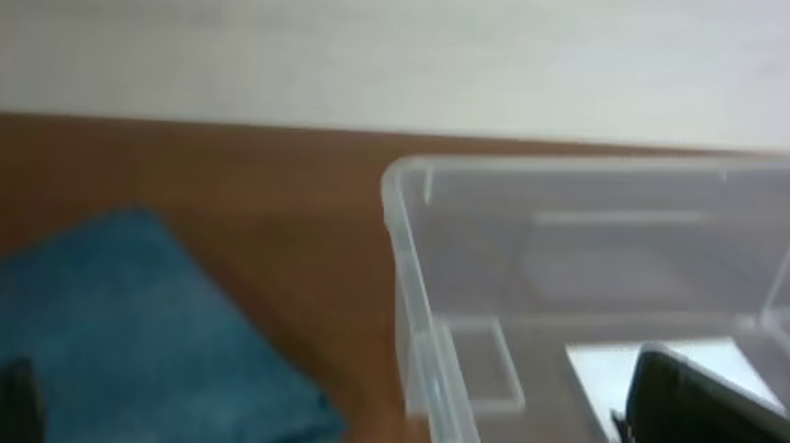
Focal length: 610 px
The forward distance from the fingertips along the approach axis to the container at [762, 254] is 28 centimeters.
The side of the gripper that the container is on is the right.
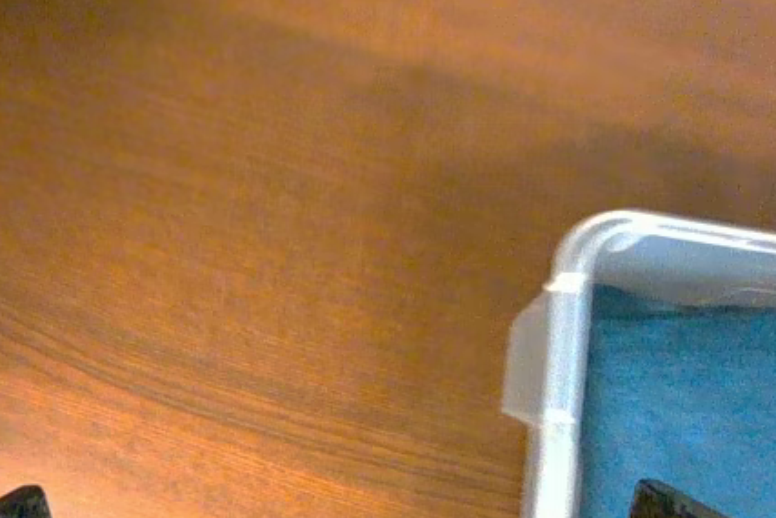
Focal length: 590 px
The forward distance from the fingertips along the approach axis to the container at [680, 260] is 17 centimeters.
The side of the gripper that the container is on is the right.
